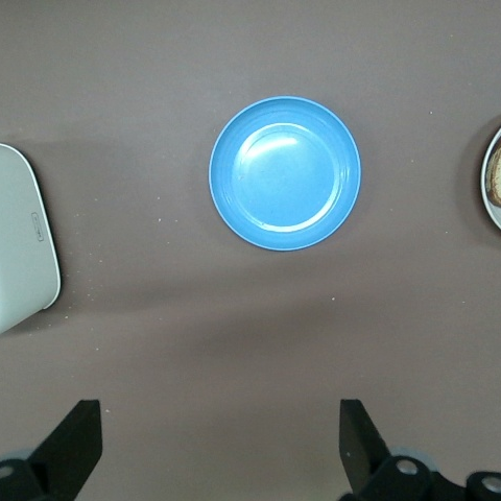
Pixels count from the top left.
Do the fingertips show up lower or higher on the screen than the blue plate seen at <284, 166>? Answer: lower
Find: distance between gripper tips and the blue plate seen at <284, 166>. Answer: ~423 mm
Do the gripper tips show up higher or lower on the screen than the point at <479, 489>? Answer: higher
